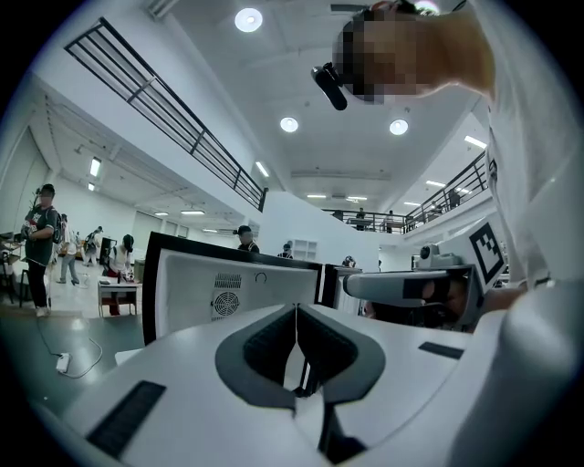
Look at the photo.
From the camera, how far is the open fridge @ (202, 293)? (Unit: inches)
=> I'd estimate 14.0 inches.
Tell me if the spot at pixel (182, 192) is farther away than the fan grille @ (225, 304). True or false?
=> True.
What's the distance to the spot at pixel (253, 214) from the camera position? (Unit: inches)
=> Looks like 162.7 inches.
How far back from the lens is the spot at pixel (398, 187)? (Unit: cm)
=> Somewhere near 482.1 centimeters.
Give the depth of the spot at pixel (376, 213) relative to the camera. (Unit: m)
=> The spot at pixel (376, 213) sits about 5.040 meters away.
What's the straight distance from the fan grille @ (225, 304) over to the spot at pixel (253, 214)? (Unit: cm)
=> ~398.6 centimeters
